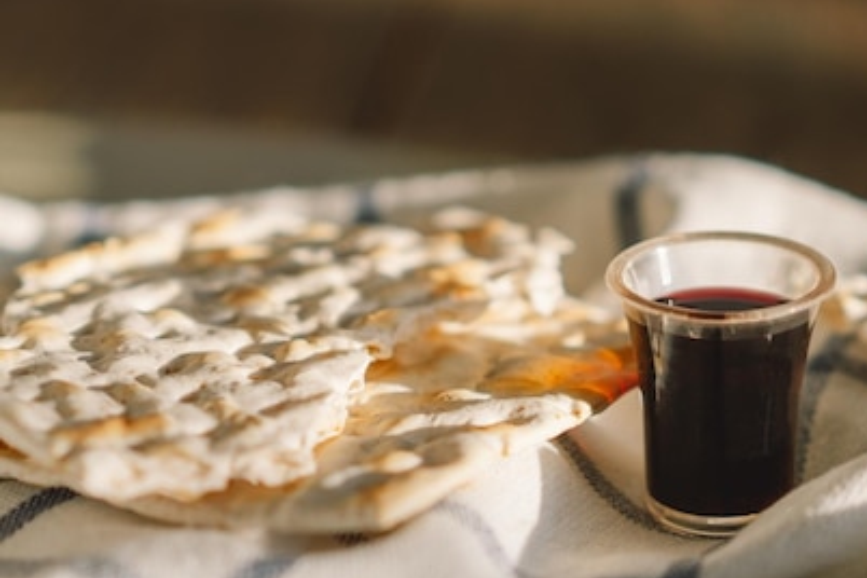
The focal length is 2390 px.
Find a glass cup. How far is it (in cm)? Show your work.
Location: (719, 367)
Edge pixels: (712, 535), (725, 234)
Span in pixels = sqrt((725 - 712)**2 + (535 - 234)**2) = 301 px
True span ~ 4.4 cm
Depth = focal length * true span / span in pixels = 2390 * 4.4 / 301 = 34.9 cm
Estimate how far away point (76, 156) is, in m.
0.484
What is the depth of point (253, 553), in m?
0.319
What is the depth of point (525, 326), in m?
0.383
